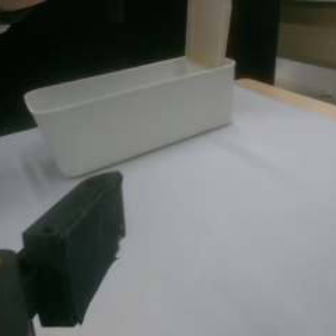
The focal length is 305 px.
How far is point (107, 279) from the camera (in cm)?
25.5
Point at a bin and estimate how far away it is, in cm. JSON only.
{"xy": [125, 122], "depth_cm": 38.0}
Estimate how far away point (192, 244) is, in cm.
28.3
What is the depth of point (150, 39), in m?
1.05
